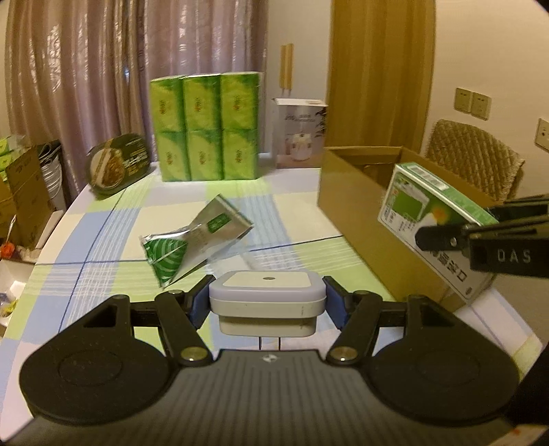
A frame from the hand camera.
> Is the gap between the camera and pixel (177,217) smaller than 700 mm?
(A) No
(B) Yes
B
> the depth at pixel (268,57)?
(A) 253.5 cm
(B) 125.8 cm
B
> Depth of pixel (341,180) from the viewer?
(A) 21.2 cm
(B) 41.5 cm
B
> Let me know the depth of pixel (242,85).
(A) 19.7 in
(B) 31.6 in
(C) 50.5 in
A
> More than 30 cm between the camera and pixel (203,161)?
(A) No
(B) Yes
B
